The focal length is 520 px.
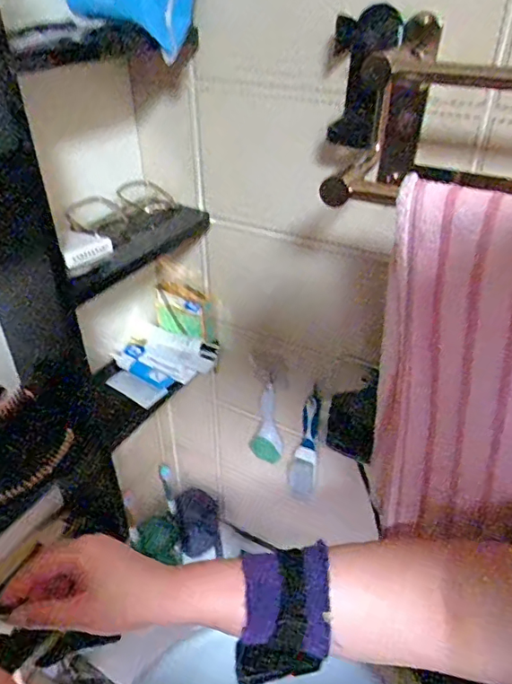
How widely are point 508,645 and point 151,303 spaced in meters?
0.555

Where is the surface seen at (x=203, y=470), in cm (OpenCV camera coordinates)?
(-9.5, 23.1, 92.4)

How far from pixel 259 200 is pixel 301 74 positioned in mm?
148

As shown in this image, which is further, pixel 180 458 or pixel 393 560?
pixel 180 458

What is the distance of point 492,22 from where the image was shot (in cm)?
55.1

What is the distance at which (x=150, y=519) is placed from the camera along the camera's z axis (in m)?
0.906

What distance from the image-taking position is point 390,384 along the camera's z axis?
416mm

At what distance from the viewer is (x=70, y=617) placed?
1.290ft

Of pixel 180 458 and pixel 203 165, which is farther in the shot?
pixel 180 458

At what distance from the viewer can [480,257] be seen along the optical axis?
0.337 metres

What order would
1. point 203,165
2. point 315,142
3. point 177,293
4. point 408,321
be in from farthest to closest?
point 177,293 → point 203,165 → point 315,142 → point 408,321

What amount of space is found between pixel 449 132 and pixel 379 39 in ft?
0.328

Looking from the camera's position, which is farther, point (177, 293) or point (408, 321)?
point (177, 293)

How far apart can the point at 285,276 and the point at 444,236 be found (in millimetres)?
305

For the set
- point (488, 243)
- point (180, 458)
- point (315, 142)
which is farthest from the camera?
point (180, 458)

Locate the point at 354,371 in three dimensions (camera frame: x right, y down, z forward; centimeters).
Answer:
(12.1, 3.6, 63.0)

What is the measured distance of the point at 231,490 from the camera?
901 mm

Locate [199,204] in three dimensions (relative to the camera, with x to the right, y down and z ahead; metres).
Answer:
(-0.070, -0.170, 0.637)

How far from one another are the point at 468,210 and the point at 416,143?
181mm

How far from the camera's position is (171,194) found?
0.649 m

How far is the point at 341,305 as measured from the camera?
60.6 cm

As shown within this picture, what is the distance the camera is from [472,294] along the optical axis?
0.355 meters

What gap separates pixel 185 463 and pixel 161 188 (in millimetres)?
492
